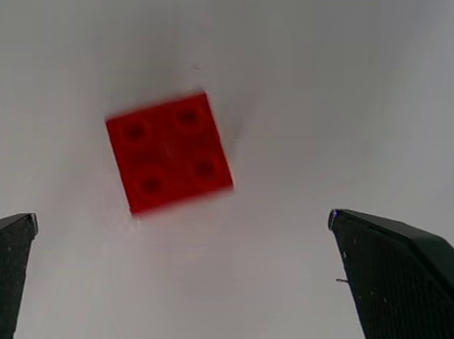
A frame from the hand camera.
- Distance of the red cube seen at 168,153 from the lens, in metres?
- The range from the camera to the red cube seen at 168,153 is 0.126 m.
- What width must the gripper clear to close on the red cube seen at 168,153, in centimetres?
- Width-wise, the red cube seen at 168,153 comes in at 3.1 cm.
